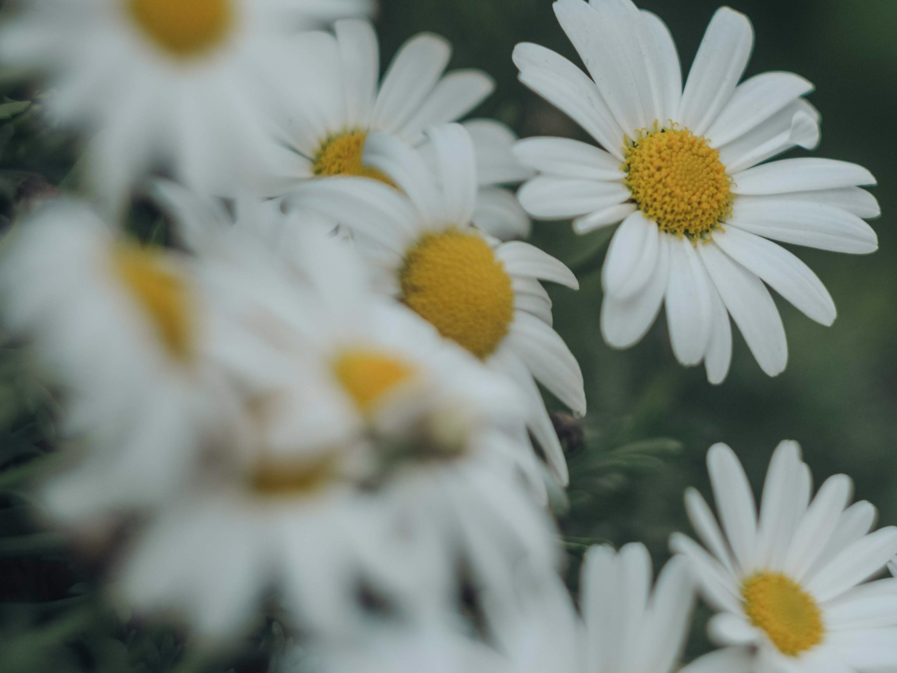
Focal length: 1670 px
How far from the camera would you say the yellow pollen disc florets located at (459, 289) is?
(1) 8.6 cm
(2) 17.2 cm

2

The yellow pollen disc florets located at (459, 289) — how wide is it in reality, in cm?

1.3 cm.

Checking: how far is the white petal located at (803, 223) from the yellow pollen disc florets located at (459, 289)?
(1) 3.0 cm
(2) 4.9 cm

2

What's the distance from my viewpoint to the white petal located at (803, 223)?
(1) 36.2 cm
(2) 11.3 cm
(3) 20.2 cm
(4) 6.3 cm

3

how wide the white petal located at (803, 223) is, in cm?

0.5 cm.

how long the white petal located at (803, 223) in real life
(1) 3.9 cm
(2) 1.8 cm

2

